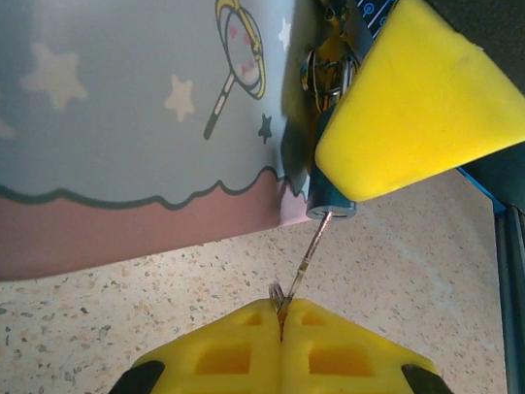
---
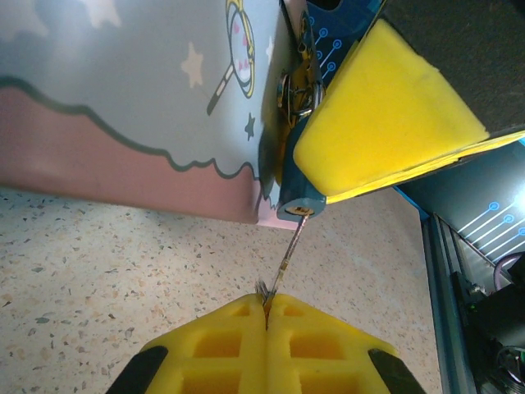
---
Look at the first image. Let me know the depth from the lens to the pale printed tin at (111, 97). 1.9 in from the camera.
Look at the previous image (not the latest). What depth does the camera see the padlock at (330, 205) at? The padlock at (330, 205) sits about 3.3 in away.
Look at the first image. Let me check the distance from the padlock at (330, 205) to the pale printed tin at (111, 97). About 2.0 in, straight-line.
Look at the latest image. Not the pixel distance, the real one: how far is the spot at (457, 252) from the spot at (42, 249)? About 24.7 in, straight-line.
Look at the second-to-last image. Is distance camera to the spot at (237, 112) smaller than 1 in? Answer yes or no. No.
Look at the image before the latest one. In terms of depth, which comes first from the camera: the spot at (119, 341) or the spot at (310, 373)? Going with the spot at (310, 373).
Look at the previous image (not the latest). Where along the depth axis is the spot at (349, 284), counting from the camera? The spot at (349, 284) sits about 10.3 in away.
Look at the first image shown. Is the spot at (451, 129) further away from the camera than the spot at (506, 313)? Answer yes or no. No.
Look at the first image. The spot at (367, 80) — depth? 2.8 in from the camera.
